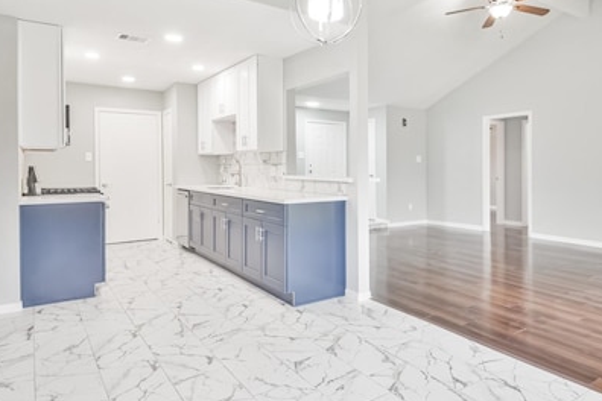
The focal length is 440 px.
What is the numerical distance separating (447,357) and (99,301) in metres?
3.03

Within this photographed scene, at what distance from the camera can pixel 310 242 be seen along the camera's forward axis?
12.8 feet

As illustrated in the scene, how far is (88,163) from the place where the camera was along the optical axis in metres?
6.69

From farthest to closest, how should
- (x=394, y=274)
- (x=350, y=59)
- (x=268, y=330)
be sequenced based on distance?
(x=394, y=274) > (x=350, y=59) > (x=268, y=330)

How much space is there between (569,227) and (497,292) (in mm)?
3142

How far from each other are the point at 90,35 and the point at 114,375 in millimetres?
3128

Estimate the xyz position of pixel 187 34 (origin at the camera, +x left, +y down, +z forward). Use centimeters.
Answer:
(104, -156, 417)

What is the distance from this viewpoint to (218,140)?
610cm

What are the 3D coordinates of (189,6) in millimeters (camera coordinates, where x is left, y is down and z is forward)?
(853, -1503, 3441)

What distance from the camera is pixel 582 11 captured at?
5590mm

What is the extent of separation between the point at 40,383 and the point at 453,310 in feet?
9.21

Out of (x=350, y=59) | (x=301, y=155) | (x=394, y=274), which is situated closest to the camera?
(x=350, y=59)

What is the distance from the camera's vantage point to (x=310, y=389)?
2427mm

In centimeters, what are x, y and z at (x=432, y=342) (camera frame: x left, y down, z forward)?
(-88, 94, 296)

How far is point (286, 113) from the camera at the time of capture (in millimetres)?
5080

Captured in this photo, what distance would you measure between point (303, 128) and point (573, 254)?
3.90 metres

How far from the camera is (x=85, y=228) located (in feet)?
14.0

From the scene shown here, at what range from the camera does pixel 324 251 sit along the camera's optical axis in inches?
157

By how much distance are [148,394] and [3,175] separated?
2431 mm

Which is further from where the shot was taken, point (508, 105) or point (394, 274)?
point (508, 105)

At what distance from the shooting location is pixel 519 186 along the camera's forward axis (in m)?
8.76

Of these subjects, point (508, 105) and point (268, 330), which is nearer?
point (268, 330)

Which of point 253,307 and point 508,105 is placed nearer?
point 253,307
